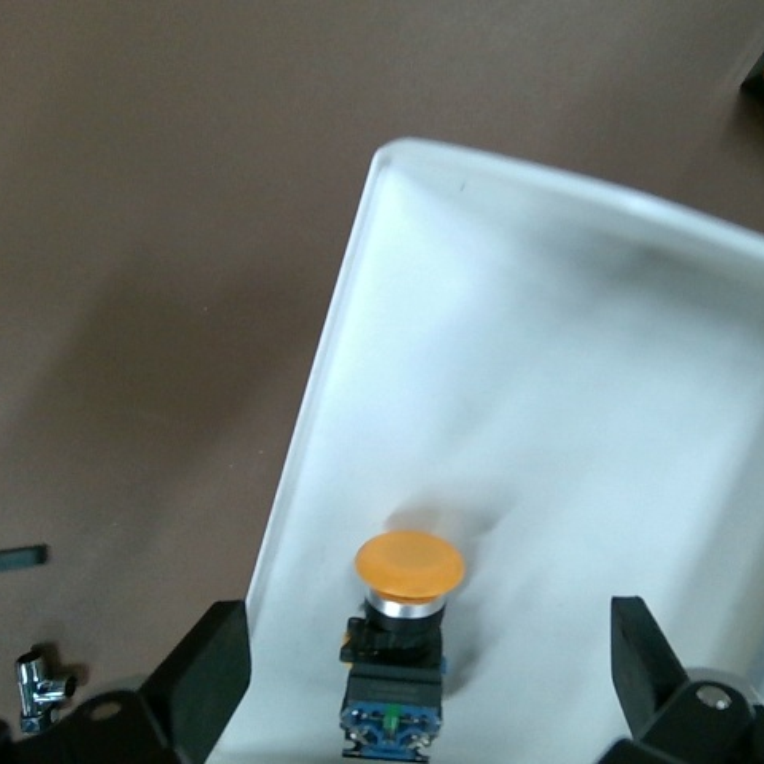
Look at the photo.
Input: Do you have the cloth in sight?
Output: No
